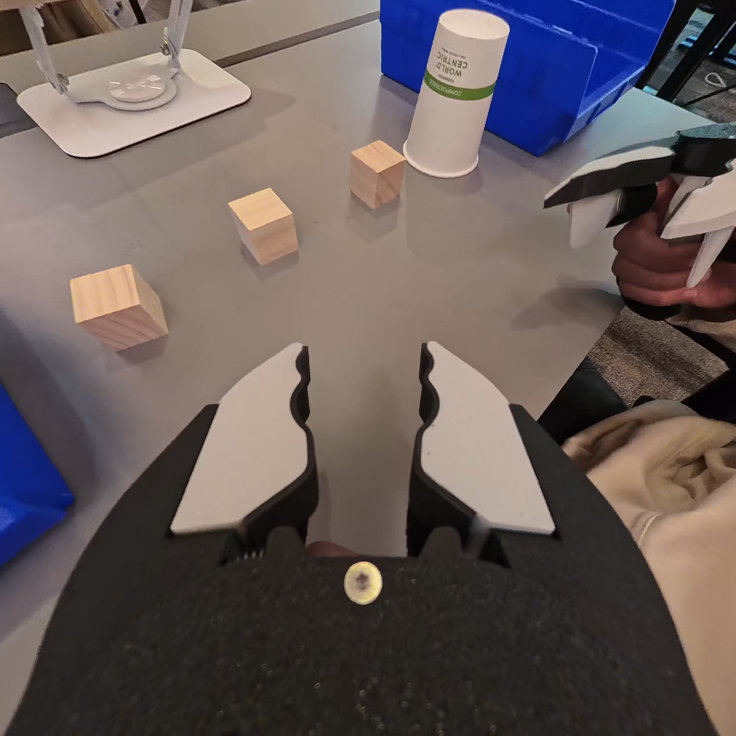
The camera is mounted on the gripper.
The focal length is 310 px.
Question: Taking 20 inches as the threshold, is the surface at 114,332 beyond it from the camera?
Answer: no

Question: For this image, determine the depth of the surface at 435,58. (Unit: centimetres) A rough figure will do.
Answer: 28 centimetres or so.

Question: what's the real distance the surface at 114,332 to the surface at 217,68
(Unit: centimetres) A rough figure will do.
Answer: About 43 centimetres.

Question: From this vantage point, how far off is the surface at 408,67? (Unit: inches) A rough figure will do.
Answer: It's 16 inches away.

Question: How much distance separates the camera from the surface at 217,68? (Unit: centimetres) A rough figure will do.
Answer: Estimated at 41 centimetres.

